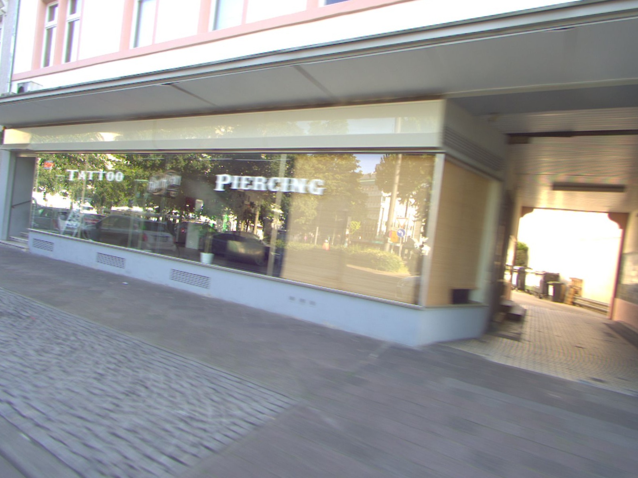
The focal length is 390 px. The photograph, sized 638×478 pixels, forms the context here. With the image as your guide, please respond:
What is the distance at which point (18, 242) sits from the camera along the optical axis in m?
11.8

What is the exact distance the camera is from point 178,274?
8083mm

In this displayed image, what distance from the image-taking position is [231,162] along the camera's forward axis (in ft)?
43.7

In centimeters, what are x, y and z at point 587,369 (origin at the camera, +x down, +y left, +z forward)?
(183, -387, 587)

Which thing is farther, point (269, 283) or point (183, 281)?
point (183, 281)

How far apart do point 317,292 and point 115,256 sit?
546 cm

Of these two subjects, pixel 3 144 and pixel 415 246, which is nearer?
pixel 415 246

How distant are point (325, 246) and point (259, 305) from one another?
163 cm

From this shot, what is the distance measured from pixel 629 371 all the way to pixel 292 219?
18.8 feet

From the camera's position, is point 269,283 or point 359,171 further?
point 269,283

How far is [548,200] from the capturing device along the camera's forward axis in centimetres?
1343

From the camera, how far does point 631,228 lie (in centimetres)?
1369

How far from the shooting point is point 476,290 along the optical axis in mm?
7258

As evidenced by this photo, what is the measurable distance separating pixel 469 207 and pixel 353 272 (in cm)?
222

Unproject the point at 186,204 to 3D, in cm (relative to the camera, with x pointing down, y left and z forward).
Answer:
(-158, 630, 1837)

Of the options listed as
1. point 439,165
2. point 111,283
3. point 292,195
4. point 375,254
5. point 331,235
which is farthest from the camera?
point 111,283

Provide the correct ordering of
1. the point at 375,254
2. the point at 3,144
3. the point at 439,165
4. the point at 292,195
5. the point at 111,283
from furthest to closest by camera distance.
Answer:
the point at 3,144 → the point at 111,283 → the point at 292,195 → the point at 375,254 → the point at 439,165

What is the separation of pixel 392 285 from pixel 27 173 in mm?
12641

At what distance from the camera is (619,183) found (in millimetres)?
9744

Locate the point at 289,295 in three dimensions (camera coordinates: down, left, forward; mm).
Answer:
(944, 508, 6766)

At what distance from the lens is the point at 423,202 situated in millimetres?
5909

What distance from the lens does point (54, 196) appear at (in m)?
10.7

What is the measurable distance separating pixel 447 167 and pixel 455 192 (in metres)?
0.44
